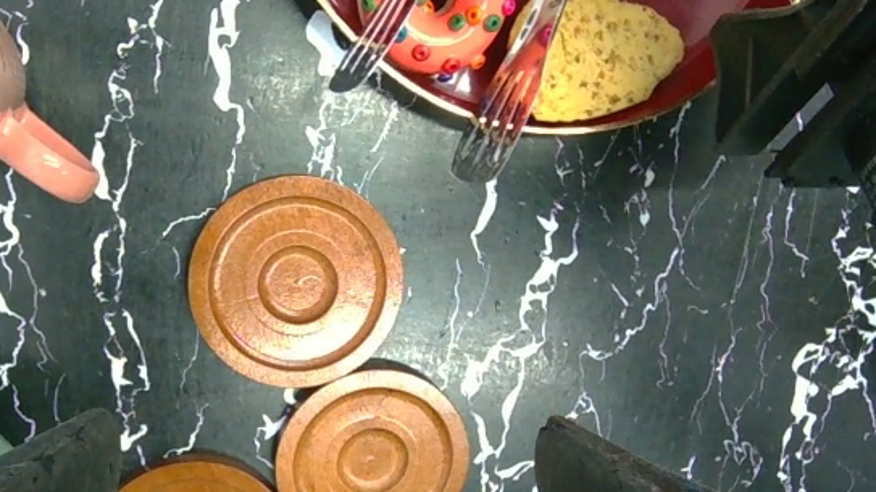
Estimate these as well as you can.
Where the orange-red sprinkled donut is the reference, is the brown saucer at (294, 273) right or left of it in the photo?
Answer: Left
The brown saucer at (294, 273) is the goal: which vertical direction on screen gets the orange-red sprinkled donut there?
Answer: Down
